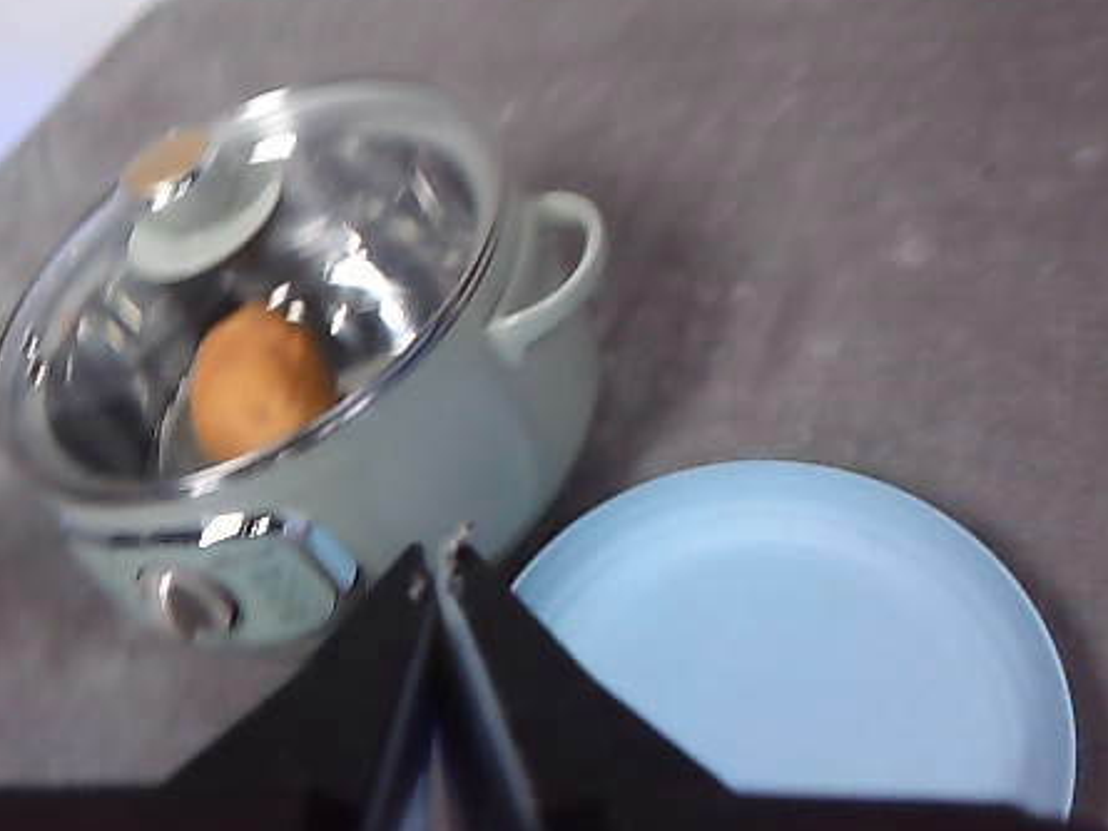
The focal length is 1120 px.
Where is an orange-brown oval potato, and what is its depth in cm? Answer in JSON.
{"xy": [260, 371], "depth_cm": 47.5}
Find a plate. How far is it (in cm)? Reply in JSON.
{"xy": [798, 620], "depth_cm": 41.2}
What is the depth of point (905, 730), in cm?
37.2
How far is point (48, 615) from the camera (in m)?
0.58
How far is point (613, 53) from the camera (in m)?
0.71
